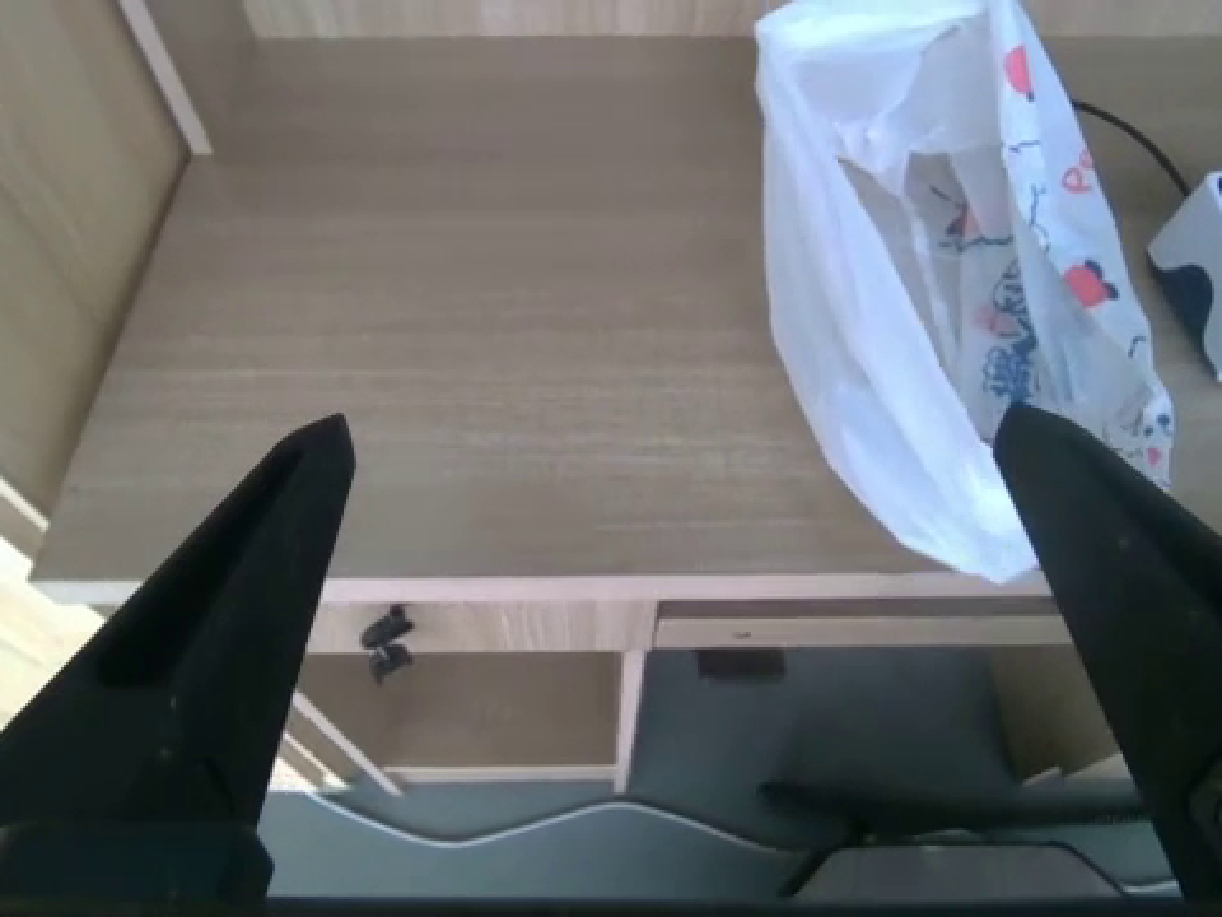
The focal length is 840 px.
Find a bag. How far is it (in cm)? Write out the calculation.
Position in the image: (953, 304)
Edge pixels: (775, 332), (1111, 220)
Span in pixels = sqrt((1111 - 775)^2 + (332 - 220)^2) = 354 px
True span ≈ 20.2 cm
Distance from the camera = focal length * true span / span in pixels = 840 * 20.2 / 354 = 47.9 cm
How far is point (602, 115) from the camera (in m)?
0.620
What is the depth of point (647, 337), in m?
0.503
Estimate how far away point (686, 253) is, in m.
0.543
